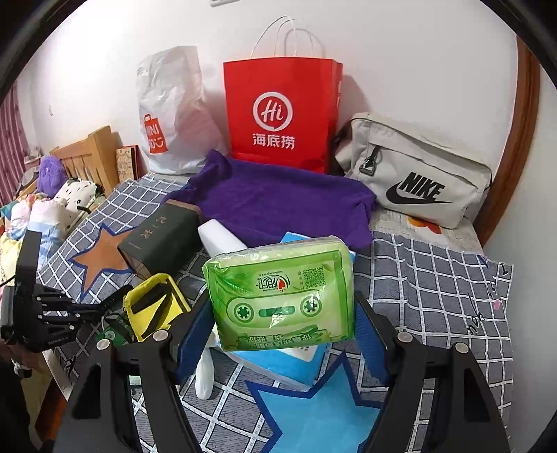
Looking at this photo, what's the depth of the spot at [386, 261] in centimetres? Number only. 29.7
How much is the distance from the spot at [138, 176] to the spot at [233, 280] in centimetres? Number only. 95.4
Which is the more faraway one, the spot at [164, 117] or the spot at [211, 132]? spot at [211, 132]
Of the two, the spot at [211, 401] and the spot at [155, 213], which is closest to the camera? spot at [211, 401]
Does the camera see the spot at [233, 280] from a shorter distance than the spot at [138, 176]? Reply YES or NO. YES
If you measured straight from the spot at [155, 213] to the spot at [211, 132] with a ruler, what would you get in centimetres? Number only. 26.7
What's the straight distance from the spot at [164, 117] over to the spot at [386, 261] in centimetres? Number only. 51.0
